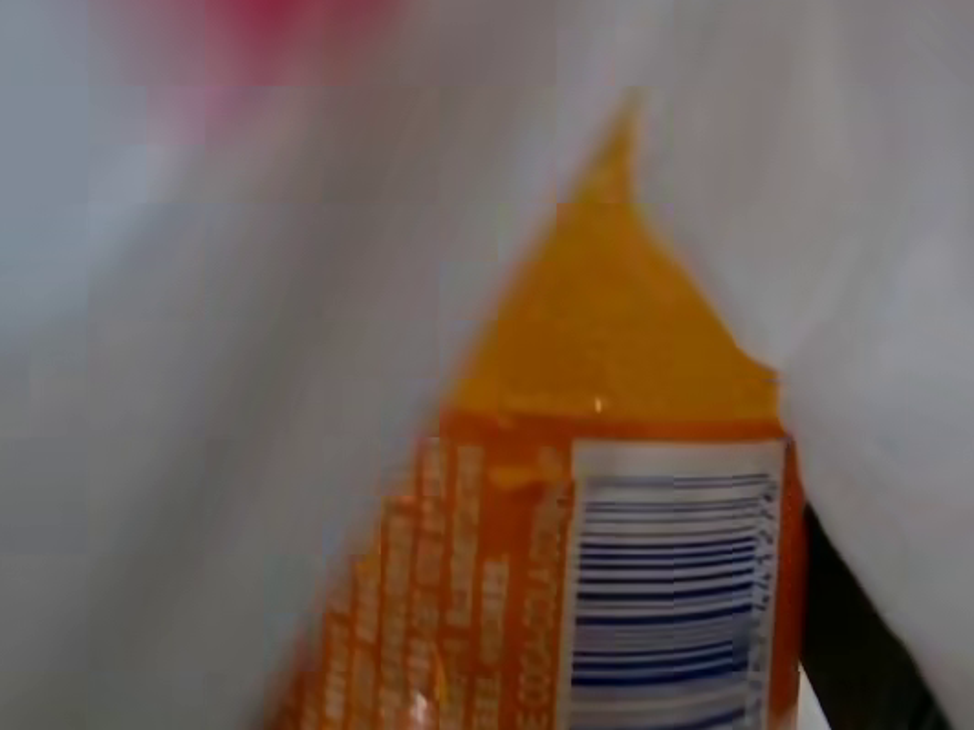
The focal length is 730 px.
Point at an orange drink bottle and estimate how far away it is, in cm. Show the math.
Pixel: (623, 403)
Edges: (439, 419), (800, 629)
Size in pixels = √((800 - 439)² + (629 - 419)²) = 418 px
Real size ≈ 4.1 cm
Depth = focal length × real size / size in pixels = 730 × 4.1 / 418 = 7.2 cm
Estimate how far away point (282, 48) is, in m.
0.101
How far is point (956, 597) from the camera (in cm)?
6.9
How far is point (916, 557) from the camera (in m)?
0.071
